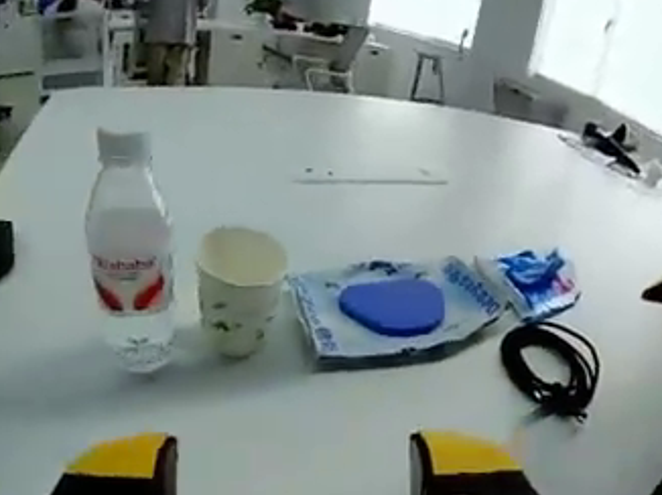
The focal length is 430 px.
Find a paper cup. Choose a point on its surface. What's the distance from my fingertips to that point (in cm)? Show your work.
Where the fingertips would meet: pixel (286, 414), depth ≈ 12.4 cm
Paper cup: pixel (240, 289), depth ≈ 27.4 cm
Forward = object depth - fingertip depth = 27.4 - 12.4 = 15.0 cm
Right of the fingertips ≈ -3.2 cm
Down from the fingertips ≈ -2.5 cm
Straight-line distance = sqrt(forward^2 + right^2 + down^2) = sqrt(15.0^2 + (-3.2)^2 + (-2.5)^2) = 15.5 cm
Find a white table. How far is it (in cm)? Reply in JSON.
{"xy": [303, 140], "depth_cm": 78.1}
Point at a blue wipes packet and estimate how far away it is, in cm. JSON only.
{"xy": [526, 278], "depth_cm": 44.8}
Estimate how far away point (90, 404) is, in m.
0.26
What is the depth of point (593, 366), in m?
0.36
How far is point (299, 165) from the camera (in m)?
0.68
